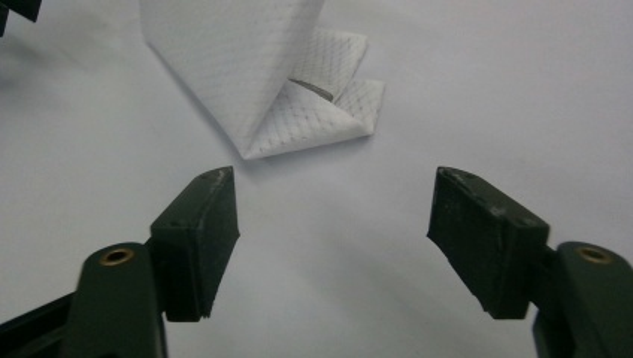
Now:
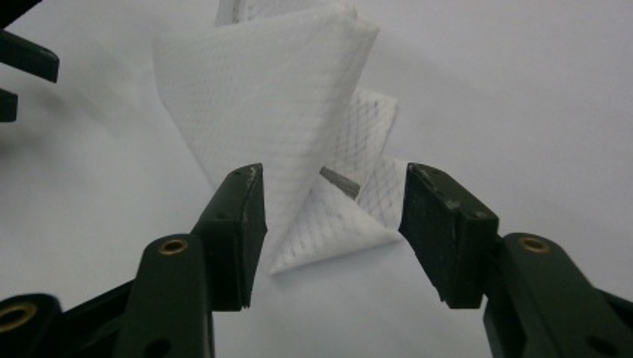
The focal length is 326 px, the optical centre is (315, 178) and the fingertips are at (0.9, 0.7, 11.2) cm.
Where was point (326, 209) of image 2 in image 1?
[301, 105]
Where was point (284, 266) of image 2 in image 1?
[260, 152]
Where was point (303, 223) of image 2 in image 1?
[279, 115]
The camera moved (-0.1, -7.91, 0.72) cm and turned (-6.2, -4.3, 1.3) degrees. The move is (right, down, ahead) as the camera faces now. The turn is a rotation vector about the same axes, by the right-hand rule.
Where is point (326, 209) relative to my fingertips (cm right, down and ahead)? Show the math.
Same point in image 1: (301, 105)
Lens distortion: small
Without the rotation = (301, 105) rotated by (6.2, 4.3, -1.3) degrees = (323, 67)
Parallax in y = 67 − 209 = -142 px
Pixels from centre = 67 − 178 = -111 px
Depth = (focal length × move down − pixels from centre × move ahead) ÷ parallax = (326 × (-7.91) − (-111) × 0.72) ÷ (-142) = (-2578.66 − (-79.92)) ÷ (-142) = -2498.74 ÷ (-142) = 17.6 cm
Right of the camera = (x − centre x) × depth ÷ focal length = (326 − 315) × 17.6 ÷ 326 = 0.6 cm
Down from the camera = (y − centre y) × depth ÷ focal length = (209 − 178) × 17.6 ÷ 326 = 1.7 cm
Offset = (right, down, depth) − fingertips = (0.6, 1.7, 17.6) − (0.9, 0.7, 11.2) = (-0.3, 1.0, 6.4) cm
Would closing now pinch that exact spot? no
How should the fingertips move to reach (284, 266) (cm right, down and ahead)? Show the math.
Same point in image 1: (260, 152)
Lens distortion: small
Without the rotation = (260, 152) rotated by (6.2, 4.3, -1.3) degrees = (283, 117)
Parallax in y = 117 − 266 = -149 px
Pixels from centre = 117 − 178 = -61 px
Depth = (focal length × move down − pixels from centre × move ahead) ÷ parallax = (326 × (-7.91) − (-61) × 0.72) ÷ (-149) = (-2578.66 − (-43.92)) ÷ (-149) = -2534.74 ÷ (-149) = 17.0 cm
Right of the camera = (x − centre x) × depth ÷ focal length = (284 − 315) × 17.0 ÷ 326 = -1.6 cm
Down from the camera = (y − centre y) × depth ÷ focal length = (266 − 178) × 17.0 ÷ 326 = 4.6 cm
Offset = (right, down, depth) − fingertips = (-1.6, 4.6, 17.0) − (0.9, 0.7, 11.2) = (-2.5, 3.9, 5.8) cm
Would closing now pinch that exact spot? no
